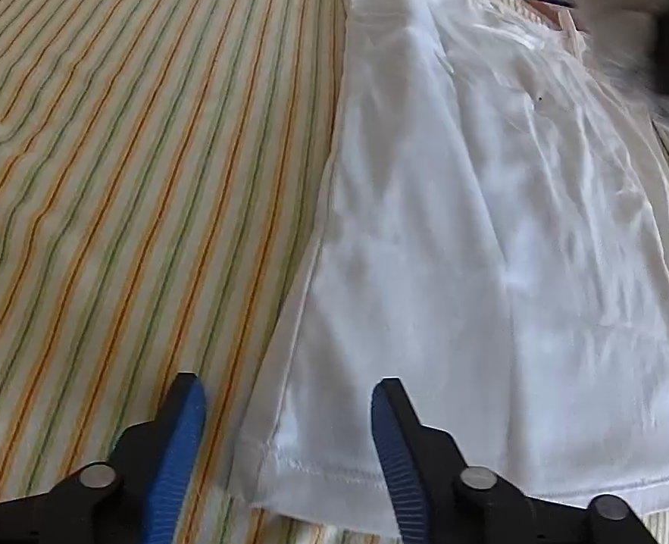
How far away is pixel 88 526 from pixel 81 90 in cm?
15.2

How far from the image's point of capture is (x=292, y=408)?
4.95 inches

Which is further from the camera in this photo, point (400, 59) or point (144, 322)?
point (400, 59)

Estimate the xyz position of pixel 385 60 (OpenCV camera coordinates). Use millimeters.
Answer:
(26, -101, 208)

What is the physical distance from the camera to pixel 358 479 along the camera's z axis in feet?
0.410

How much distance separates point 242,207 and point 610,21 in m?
0.155

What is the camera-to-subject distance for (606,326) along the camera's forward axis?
21.1 centimetres

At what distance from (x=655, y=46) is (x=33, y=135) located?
221 millimetres

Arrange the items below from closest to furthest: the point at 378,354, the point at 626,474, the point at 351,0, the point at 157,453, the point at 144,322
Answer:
1. the point at 157,453
2. the point at 144,322
3. the point at 378,354
4. the point at 626,474
5. the point at 351,0

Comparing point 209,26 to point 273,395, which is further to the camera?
point 209,26

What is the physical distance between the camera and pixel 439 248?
172 millimetres

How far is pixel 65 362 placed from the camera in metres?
0.108

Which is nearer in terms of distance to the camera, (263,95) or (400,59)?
(263,95)

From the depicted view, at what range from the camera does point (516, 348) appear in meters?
0.172

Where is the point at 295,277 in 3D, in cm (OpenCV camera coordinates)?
(-1.3, 0.2, 15.0)

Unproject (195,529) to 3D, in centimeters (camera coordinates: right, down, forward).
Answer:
(-3.4, 6.7, 10.3)

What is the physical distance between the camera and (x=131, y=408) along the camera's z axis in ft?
0.362

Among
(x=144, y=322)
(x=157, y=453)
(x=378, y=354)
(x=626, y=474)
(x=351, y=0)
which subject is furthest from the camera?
(x=351, y=0)

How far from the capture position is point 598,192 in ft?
0.868

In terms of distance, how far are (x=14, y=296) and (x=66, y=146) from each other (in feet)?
0.187

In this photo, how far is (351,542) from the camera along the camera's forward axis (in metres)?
0.119

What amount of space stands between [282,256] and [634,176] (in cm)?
31.3

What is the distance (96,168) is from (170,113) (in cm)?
3.8
